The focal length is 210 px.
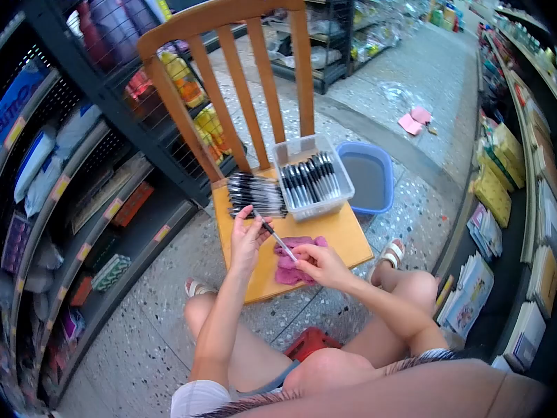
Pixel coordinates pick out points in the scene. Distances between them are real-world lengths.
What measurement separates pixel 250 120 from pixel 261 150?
0.094 metres

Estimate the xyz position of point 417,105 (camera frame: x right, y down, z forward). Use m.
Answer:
(0.967, -0.717, 1.126)

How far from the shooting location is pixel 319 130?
113.6 centimetres

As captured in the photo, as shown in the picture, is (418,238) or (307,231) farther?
(418,238)

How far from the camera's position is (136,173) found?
0.625 metres

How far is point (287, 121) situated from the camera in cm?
119.4

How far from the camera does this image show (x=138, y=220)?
91.8 cm

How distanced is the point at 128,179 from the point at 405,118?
1.506 meters

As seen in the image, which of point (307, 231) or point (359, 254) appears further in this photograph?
point (307, 231)

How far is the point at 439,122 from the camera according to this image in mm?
1039

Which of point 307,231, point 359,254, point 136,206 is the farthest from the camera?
point 136,206

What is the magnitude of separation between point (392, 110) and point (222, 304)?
141.5 cm

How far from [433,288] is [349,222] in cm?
28.0

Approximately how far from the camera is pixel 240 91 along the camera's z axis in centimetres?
41.6

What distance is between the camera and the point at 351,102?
3.931 ft

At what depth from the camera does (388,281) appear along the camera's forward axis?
56.2 cm

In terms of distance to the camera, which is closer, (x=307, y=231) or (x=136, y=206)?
(x=307, y=231)

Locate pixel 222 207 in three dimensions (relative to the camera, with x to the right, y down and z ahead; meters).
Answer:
(-0.158, -0.005, 0.591)

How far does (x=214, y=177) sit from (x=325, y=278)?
0.437m

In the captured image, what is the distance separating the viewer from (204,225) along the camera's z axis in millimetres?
984

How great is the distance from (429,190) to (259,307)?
1.031m

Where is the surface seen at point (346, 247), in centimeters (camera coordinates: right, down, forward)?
(17.4, 9.7, 51.7)

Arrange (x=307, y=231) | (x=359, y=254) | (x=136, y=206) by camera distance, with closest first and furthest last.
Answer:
(x=359, y=254) < (x=307, y=231) < (x=136, y=206)
